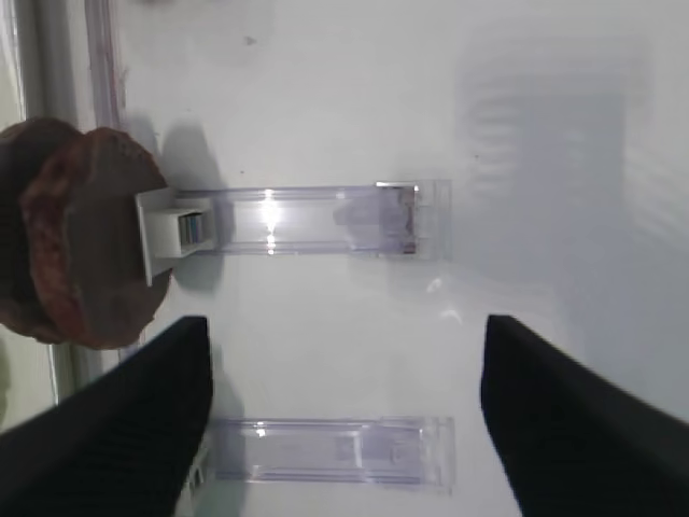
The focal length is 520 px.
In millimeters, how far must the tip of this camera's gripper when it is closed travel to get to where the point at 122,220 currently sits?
135

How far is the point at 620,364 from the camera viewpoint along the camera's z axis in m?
0.264

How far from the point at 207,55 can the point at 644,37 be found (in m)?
0.204

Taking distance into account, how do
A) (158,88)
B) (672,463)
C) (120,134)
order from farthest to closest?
(158,88) > (120,134) > (672,463)

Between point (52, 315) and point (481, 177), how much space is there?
0.630 ft

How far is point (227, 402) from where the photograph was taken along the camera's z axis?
288 mm

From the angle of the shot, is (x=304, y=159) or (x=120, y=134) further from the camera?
(x=304, y=159)

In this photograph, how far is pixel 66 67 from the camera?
26.7 cm

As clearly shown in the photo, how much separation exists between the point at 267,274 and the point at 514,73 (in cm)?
15.5

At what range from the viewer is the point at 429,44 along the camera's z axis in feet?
0.814

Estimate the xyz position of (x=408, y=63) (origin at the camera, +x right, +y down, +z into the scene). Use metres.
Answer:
(0.029, -0.085, 0.250)

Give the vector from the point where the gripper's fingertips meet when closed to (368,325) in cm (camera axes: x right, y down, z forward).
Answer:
(1.1, 1.9, 15.1)

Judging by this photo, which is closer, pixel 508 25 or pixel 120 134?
pixel 120 134

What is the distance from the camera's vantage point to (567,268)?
0.849 ft

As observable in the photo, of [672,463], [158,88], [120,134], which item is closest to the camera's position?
[672,463]

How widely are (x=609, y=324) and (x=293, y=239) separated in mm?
163

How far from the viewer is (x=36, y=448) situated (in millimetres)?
68

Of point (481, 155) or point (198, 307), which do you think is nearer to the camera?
point (481, 155)

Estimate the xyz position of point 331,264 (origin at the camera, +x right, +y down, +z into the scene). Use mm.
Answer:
(-9, 12, 270)

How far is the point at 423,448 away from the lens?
28.1 cm

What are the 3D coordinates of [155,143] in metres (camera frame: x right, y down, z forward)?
(-0.098, -0.050, 0.269)

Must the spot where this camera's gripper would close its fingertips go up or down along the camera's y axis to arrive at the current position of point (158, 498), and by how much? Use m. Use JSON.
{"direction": "down", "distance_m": 0.020}

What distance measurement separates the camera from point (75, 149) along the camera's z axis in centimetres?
19.5

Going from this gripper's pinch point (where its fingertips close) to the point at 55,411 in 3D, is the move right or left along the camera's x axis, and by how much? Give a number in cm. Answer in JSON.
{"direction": "left", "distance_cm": 4.3}

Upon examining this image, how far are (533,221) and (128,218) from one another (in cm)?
18.5

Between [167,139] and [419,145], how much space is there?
5.00 inches

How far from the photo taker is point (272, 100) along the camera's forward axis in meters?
0.259
